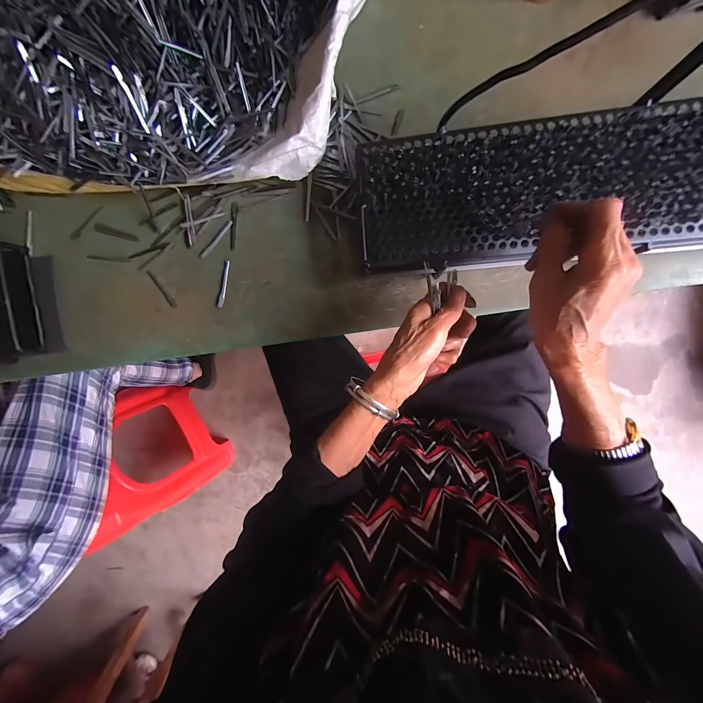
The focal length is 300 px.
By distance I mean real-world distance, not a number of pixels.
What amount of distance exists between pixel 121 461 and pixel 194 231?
104.4 centimetres

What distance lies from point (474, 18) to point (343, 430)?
549mm

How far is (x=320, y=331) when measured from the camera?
1.412 feet

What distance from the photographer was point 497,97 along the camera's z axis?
15.82 inches

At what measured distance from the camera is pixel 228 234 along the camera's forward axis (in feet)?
1.428

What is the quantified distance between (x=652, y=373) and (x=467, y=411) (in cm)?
91.7

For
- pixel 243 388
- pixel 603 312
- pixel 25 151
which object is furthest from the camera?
pixel 243 388

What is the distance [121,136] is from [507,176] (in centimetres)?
46.3

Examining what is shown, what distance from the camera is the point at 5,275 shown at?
39.9 centimetres

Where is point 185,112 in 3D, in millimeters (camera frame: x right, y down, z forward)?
(-218, -312, 389)

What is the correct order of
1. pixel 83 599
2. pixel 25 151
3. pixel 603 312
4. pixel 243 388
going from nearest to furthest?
pixel 603 312
pixel 25 151
pixel 243 388
pixel 83 599

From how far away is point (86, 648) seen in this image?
1.266 m

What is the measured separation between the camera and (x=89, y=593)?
4.100ft

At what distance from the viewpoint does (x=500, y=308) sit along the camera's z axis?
407mm

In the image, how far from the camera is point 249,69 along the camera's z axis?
1.278 ft

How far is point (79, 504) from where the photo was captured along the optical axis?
57.7 cm

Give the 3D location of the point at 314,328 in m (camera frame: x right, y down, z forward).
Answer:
(-0.053, -0.033, 0.430)

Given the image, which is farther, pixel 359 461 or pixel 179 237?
pixel 179 237

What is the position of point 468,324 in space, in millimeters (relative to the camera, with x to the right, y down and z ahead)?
(126, -30, 321)

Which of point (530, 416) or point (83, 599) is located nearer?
point (530, 416)

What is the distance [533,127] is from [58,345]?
27.54 inches

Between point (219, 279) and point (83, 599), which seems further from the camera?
point (83, 599)

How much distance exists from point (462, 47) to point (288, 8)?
227mm
